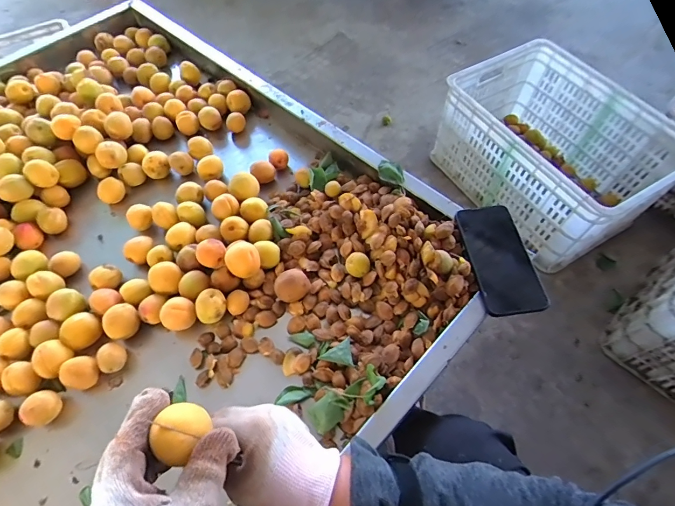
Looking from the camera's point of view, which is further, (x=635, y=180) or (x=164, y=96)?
(x=635, y=180)

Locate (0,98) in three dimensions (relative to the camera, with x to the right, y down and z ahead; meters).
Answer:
(-0.686, -0.314, 0.776)

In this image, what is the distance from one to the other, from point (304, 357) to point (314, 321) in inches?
2.05

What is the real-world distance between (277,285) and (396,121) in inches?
40.61

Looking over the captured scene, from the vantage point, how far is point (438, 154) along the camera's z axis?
1259 mm

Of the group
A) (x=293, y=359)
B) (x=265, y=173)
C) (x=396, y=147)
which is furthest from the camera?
(x=396, y=147)

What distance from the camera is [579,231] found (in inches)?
36.23

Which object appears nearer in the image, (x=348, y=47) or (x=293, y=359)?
(x=293, y=359)

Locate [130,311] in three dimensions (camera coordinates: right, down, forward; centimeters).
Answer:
(-28.7, 8.1, 53.1)

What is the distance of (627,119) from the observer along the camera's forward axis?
1.047 m

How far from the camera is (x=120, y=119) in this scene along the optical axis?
27.31 inches

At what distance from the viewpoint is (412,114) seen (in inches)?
56.05

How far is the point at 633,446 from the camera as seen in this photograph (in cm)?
88.2

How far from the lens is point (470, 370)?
0.945 metres

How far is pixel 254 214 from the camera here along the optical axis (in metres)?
0.611

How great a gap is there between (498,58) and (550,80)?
0.737 ft

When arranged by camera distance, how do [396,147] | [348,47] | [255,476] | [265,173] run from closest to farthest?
[255,476], [265,173], [396,147], [348,47]

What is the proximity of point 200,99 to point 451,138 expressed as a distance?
72.6 cm

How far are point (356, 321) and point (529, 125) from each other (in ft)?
3.648

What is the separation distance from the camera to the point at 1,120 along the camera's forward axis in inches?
27.65

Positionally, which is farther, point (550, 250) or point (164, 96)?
point (550, 250)

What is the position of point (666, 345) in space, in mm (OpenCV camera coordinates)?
(681, 193, 823)

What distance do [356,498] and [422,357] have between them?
0.712 feet
